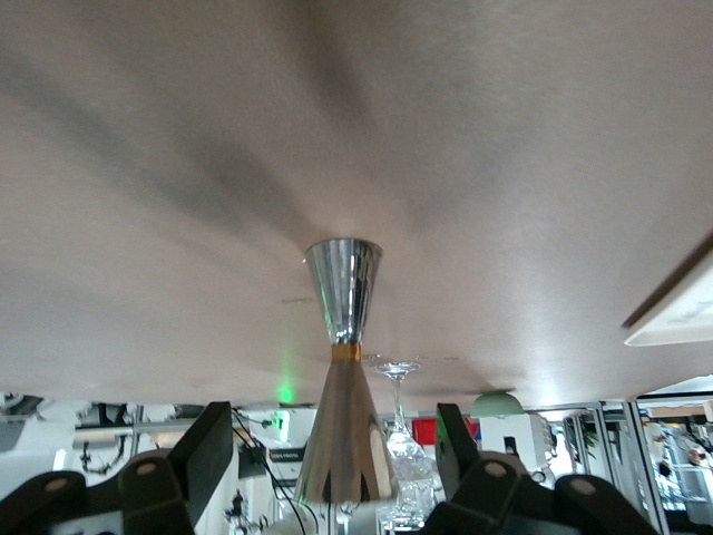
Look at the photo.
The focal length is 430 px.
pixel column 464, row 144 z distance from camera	14.4 centimetres
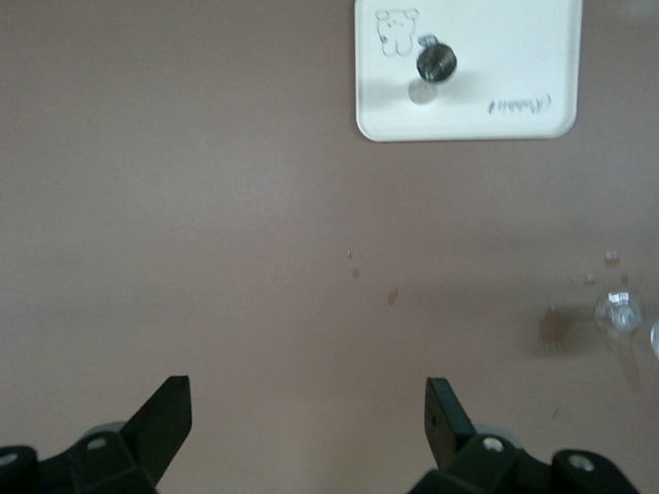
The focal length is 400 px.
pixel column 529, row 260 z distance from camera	59.5 centimetres
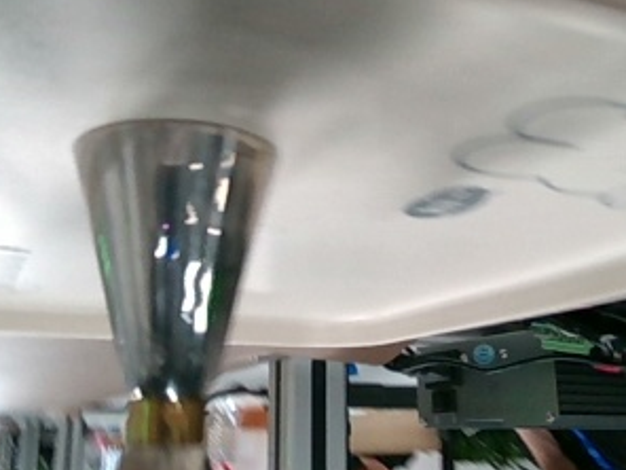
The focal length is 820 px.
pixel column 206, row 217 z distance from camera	15.8 centimetres
